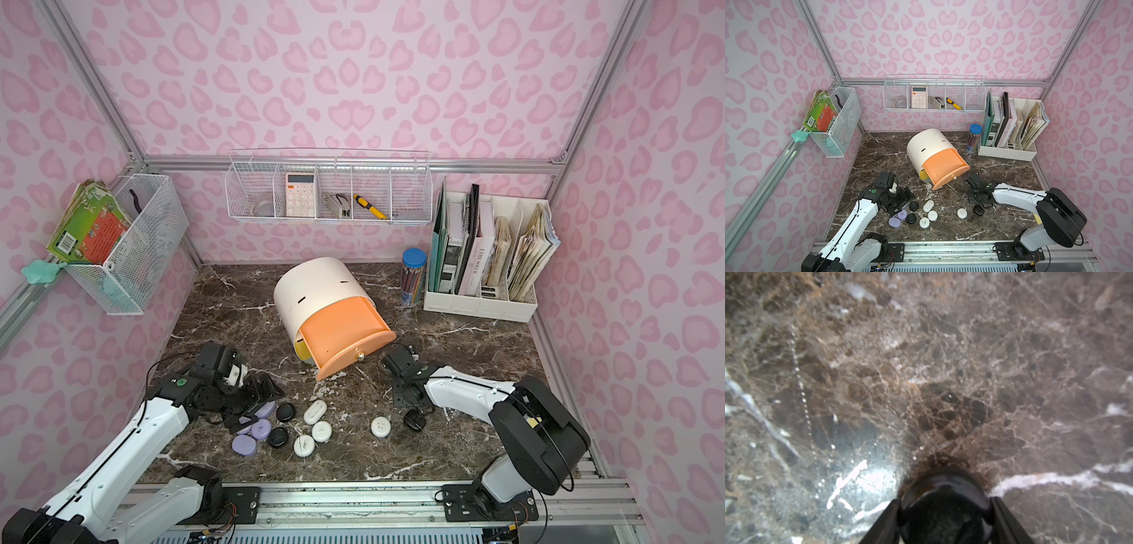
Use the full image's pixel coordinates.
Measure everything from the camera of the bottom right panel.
Q: How long is a straight line from the fingertips to the black earphone case at column 945, row 510, in metres? Round it. Digits only.
A: 0.02
